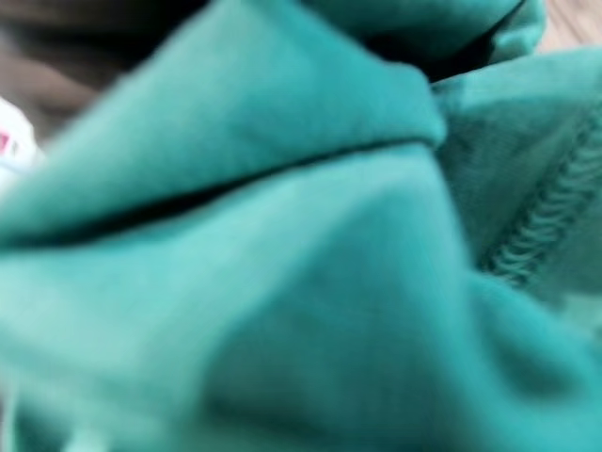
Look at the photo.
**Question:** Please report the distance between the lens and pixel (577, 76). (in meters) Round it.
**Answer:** 0.07 m

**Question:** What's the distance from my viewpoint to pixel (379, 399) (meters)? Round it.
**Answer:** 0.05 m

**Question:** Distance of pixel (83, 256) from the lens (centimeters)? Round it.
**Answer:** 6 cm

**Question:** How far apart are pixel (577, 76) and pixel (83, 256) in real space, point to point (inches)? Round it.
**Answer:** 5 in

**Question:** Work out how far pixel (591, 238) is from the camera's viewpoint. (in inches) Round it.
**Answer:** 2 in

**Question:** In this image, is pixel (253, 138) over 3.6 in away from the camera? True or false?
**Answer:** false

